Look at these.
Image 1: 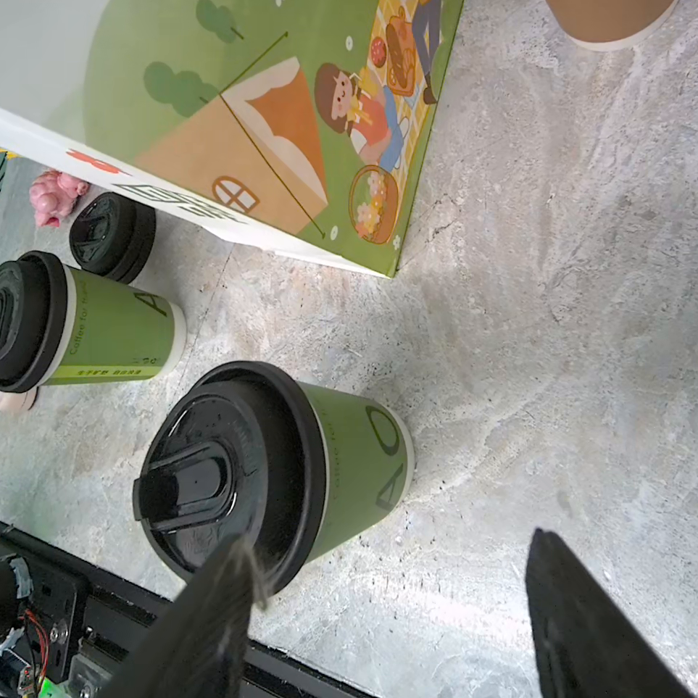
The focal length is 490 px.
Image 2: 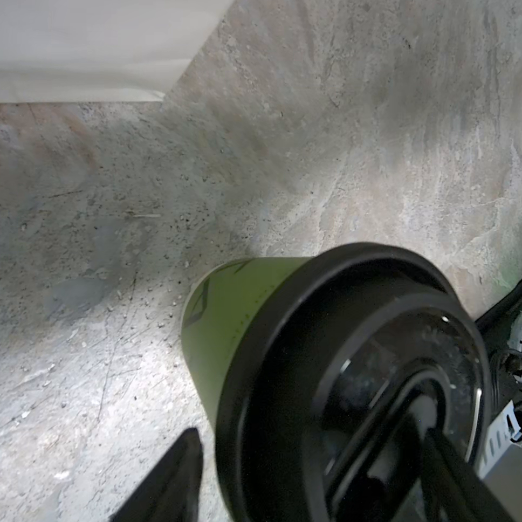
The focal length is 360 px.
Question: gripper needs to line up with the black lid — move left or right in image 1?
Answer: left

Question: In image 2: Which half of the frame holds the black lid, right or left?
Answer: right

